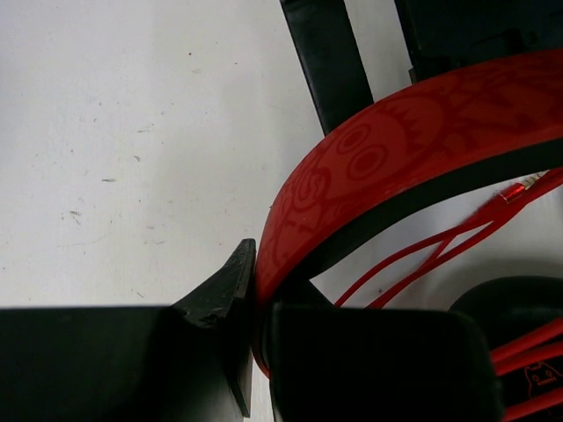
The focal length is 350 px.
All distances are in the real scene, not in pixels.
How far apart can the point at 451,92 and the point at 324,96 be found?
49 millimetres

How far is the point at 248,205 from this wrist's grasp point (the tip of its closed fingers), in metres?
0.075

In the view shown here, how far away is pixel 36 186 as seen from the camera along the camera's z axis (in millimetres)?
266

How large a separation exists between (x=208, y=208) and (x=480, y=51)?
0.172 meters

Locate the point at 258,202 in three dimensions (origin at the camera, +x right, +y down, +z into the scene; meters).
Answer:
(-0.015, -0.007, 0.218)

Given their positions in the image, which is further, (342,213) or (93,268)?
(93,268)

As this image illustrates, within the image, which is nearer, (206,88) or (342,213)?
(342,213)

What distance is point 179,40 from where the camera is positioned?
9.69 inches

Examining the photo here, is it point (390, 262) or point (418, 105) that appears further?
point (390, 262)

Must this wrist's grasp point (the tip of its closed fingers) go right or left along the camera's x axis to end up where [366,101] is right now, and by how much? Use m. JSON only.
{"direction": "right", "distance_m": 0.036}

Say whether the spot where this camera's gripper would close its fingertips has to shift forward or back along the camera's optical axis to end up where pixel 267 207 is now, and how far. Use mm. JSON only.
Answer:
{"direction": "forward", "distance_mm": 67}

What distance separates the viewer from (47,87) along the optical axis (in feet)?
0.897

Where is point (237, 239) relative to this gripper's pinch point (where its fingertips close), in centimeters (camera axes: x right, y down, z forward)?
(-2.2, -0.1, 7.0)

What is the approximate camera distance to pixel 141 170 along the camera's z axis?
0.797 ft

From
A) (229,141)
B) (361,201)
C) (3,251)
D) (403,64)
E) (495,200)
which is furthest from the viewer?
(3,251)

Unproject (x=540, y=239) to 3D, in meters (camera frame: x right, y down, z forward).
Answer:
(0.134, 0.013, 0.177)

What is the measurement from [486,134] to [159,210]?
20.9 cm

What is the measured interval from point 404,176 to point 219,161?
0.565ft

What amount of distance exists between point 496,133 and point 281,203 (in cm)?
5.9

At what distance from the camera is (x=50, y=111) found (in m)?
0.270

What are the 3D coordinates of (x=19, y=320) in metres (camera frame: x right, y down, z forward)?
(-0.025, 0.010, 0.033)

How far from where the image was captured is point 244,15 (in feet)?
0.770

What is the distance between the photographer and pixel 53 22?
279 millimetres

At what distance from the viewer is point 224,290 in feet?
0.297

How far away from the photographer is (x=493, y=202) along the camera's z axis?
184 mm

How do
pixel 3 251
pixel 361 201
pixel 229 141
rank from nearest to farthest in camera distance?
1. pixel 361 201
2. pixel 229 141
3. pixel 3 251

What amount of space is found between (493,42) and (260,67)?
0.160 meters
